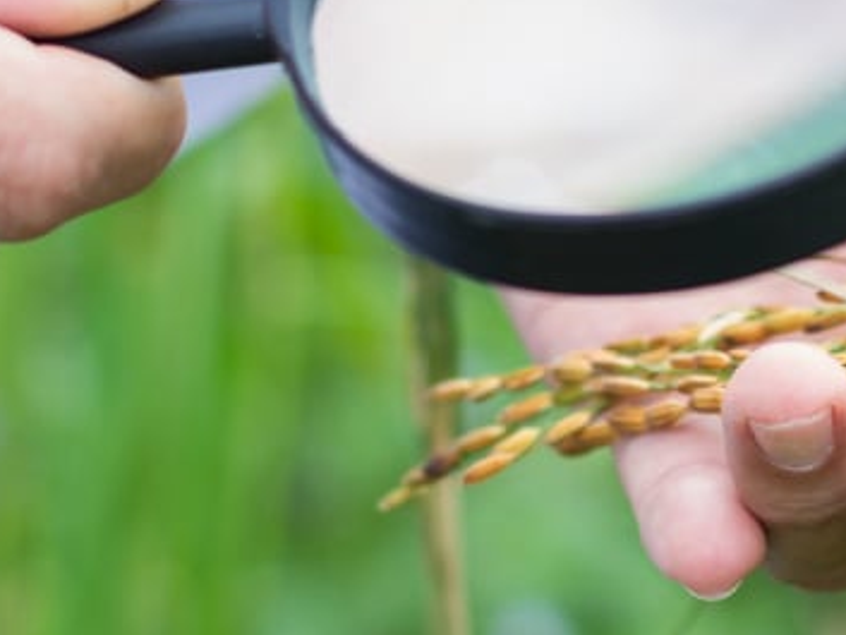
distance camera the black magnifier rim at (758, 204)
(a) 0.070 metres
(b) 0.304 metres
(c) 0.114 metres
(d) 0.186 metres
b
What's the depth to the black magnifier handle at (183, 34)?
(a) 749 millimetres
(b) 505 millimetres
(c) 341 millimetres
c
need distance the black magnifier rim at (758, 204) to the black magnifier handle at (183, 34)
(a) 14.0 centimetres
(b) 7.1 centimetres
b
